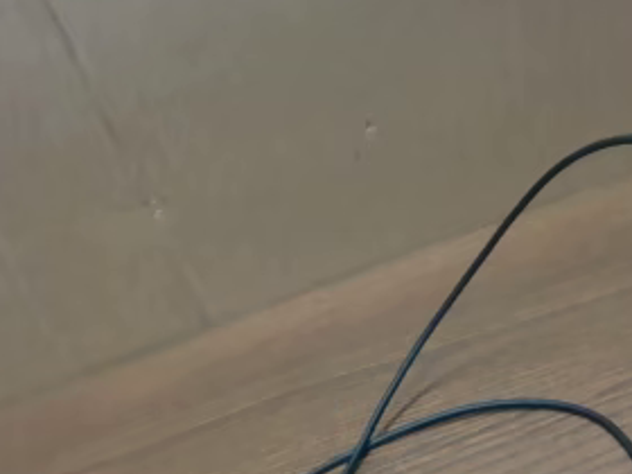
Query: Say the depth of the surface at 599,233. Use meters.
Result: Maybe 0.536 meters.
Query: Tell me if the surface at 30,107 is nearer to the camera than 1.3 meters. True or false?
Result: true
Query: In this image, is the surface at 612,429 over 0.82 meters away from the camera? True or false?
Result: false
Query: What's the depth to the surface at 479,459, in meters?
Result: 0.369 meters, roughly.
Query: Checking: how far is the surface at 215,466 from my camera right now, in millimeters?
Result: It's about 457 millimeters away.
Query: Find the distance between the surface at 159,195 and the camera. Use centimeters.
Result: That's 62.3 centimeters.
